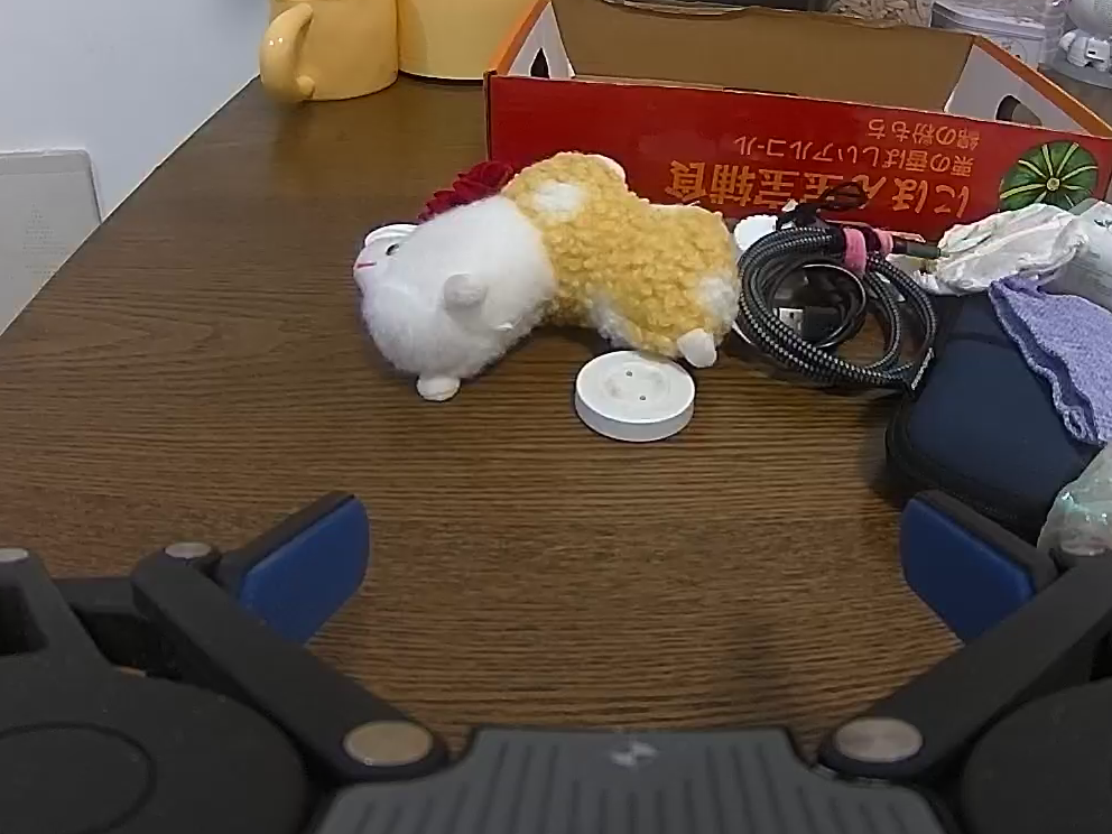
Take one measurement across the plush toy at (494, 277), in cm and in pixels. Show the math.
Actual span ≈ 13.1 cm
Edge pixels: (363, 294), (734, 246)
Apparent span = √((734 - 363)² + (294 - 246)²) = 374 px
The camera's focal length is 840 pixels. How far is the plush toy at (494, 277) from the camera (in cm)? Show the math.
Distance from the camera = focal length × actual span / apparent span = 840 × 13.1 / 374 = 29.4 cm
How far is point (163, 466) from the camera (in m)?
0.24
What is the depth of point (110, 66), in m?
0.82
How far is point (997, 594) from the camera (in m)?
0.11
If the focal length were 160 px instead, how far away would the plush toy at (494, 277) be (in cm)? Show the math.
Distance from the camera = focal length × actual span / apparent span = 160 × 13.1 / 374 = 5.6 cm
